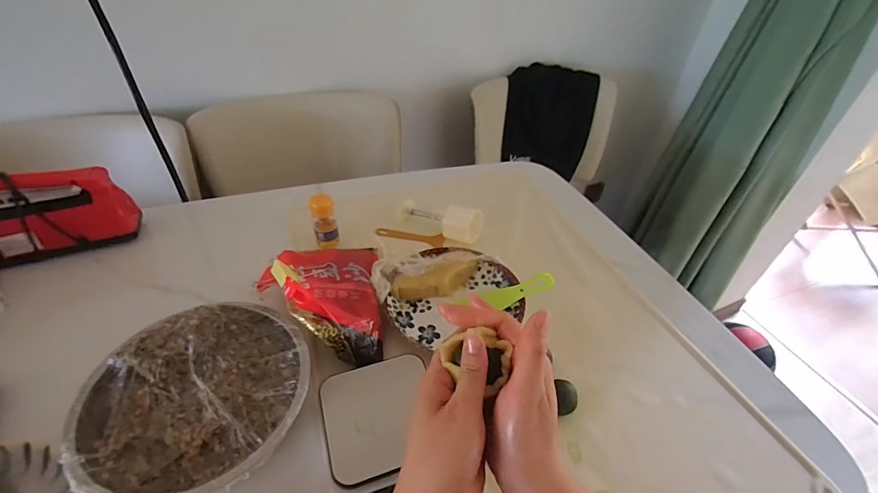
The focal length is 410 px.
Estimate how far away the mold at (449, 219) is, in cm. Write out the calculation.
Endpoints: (402, 211), (483, 225)
Real span ≈ 14.2 cm
Span in pixels = √((483 - 402)² + (225 - 211)²) = 82 px
Distance from the camera = focal length × real span / span in pixels = 410 × 14.2 / 82 = 71.0 cm
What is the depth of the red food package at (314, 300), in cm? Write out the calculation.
Endpoints: (257, 290), (375, 290)
Real span ≈ 15.4 cm
Span in pixels = 375 - 257 = 118 px
Distance from the camera = focal length × real span / span in pixels = 410 × 15.4 / 118 = 53.5 cm
